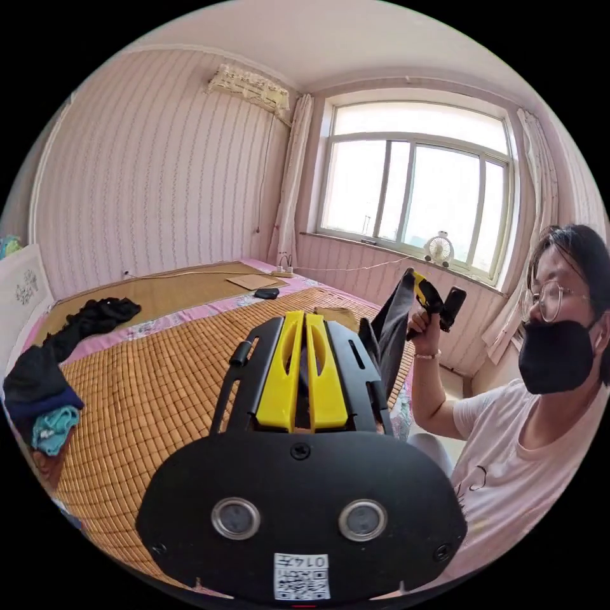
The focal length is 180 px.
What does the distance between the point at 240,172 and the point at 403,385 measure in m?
2.188

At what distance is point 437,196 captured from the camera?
119.4 cm

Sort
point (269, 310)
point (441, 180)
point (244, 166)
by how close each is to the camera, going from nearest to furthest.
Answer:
1. point (269, 310)
2. point (441, 180)
3. point (244, 166)

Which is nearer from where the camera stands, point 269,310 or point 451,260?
point 269,310

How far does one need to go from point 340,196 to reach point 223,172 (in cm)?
129.5

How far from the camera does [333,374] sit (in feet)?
0.254

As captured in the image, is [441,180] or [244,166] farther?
[244,166]

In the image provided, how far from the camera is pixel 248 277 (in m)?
1.359

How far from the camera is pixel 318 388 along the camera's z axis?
0.071 metres

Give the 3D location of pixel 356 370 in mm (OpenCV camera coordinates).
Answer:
(23, 28, 79)

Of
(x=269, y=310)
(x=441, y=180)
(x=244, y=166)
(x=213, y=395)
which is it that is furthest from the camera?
(x=244, y=166)

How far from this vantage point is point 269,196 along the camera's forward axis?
185.1cm

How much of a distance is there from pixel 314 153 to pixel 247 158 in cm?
76.8

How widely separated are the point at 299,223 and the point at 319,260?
53.2cm

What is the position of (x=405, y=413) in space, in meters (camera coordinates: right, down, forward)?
(0.299, 0.317, 0.449)

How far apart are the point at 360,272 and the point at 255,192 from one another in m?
1.456

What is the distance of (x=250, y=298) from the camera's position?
3.346ft

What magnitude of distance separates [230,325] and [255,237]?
1565mm

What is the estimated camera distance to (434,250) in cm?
129.2

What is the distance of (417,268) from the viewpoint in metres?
1.387

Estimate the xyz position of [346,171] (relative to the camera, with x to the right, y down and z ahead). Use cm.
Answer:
(43.7, -157.8, 166.3)

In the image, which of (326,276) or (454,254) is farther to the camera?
(326,276)

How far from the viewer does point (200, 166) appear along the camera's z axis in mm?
1135
